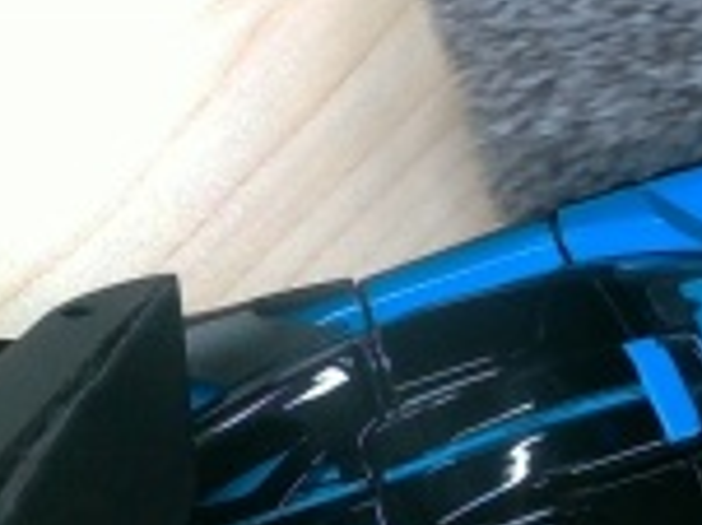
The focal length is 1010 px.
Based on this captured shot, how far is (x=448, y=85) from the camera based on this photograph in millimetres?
167

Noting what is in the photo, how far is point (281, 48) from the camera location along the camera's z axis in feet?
0.58

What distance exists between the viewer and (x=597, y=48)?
5.28 inches

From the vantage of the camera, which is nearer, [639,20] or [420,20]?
[639,20]

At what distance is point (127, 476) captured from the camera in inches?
3.06

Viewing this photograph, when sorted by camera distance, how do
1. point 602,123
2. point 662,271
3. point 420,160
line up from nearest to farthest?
point 662,271 < point 602,123 < point 420,160

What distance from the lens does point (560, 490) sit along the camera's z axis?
9.1 cm

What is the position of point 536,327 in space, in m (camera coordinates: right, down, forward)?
(0.019, 0.007, 0.103)

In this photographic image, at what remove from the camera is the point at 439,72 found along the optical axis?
0.17 metres

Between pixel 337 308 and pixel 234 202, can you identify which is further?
pixel 234 202

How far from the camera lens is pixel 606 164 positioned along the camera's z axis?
0.420 ft

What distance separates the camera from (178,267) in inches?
6.10

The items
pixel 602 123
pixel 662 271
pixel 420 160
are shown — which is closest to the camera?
pixel 662 271

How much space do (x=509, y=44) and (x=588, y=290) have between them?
0.156 ft

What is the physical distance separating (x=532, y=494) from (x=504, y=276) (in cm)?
2.7

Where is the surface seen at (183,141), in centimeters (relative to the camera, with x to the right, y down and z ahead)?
(-2.6, -2.0, 16.9)

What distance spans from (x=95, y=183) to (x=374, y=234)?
4.7 cm

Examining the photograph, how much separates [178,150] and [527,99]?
2.42 inches

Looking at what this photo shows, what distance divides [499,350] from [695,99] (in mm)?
49

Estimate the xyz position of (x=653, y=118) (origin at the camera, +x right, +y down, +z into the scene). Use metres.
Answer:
(0.039, -0.019, 0.127)

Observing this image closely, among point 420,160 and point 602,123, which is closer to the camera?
point 602,123

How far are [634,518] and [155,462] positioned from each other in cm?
4.3

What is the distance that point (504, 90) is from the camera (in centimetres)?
13.6
